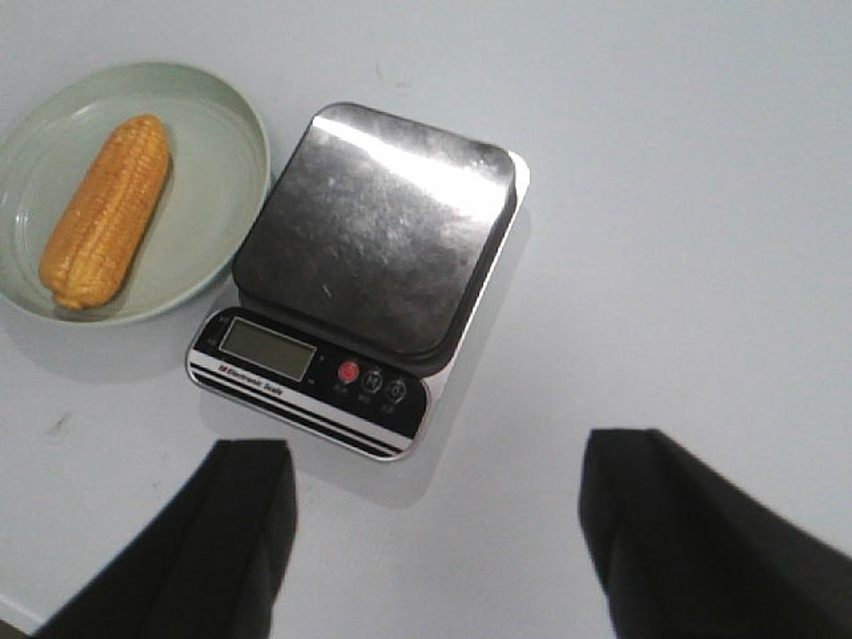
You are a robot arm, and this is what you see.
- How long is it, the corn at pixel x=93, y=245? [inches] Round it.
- Around 5 inches, longest side.
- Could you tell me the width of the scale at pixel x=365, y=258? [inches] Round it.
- Probably around 6 inches.
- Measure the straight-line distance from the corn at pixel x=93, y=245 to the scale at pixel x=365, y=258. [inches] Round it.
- Somewhere around 6 inches.
